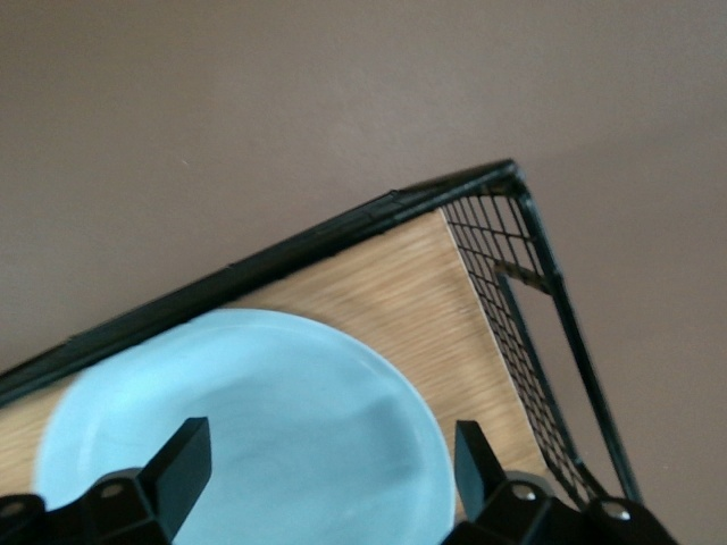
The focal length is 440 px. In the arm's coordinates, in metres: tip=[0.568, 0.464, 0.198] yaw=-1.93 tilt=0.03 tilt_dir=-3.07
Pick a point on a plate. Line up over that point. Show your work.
Plate: pixel (284, 421)
Spot straight below the gripper: (341, 388)
Offset right in the picture ≈ -0.028 m
Offset up in the picture ≈ -0.017 m
Picture right, in the arm's axes = (cos(yaw), sin(yaw)) = (cos(-1.93), sin(-1.93)) = (-0.352, -0.936)
Picture up, in the arm's axes = (-sin(yaw), cos(yaw)) = (0.936, -0.352)
Move = offset right * picture right + offset up * picture up = -0.028 * (-0.352, -0.936) + (-0.017) * (0.936, -0.352) = (-0.006, 0.032) m
Goal = tip + move = (0.568, 0.464) + (-0.006, 0.032) = (0.562, 0.496) m
Distance to move = sqrt((-0.006)^2 + 0.032^2) = 0.033 m
Lined up before moving (within 0.02 m)? 0.033 >= 0.02, so no
